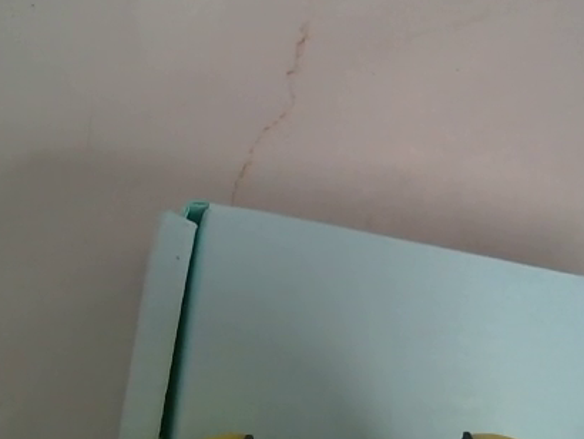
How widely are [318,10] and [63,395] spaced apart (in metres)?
0.125

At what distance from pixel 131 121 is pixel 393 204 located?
2.96 inches

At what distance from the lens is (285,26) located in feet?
0.542

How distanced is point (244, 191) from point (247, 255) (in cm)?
4.9

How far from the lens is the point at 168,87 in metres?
0.150

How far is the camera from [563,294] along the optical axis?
0.125m

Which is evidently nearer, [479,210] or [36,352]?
[36,352]

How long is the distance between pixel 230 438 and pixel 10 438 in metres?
0.061

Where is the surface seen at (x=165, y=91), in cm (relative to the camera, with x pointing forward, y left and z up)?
(14.9, 3.2, 3.2)

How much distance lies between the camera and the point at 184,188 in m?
0.146

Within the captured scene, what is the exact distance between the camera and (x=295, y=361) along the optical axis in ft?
0.328

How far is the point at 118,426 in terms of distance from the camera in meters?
0.129

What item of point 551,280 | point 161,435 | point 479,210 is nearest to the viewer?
point 161,435

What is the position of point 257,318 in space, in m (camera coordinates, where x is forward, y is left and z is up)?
(0.100, 0.006, -0.018)

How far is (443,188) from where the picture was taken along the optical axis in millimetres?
172

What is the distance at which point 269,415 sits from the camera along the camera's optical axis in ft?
0.315

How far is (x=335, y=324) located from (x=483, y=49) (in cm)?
12.9

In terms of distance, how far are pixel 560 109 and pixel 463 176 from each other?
0.054 m

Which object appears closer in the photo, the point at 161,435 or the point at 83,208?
the point at 161,435

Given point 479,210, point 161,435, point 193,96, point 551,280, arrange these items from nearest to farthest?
1. point 161,435
2. point 551,280
3. point 193,96
4. point 479,210

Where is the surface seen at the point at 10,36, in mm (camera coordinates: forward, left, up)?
(140, 65, 43)

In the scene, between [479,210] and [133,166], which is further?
[479,210]

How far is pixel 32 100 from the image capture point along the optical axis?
0.138 m
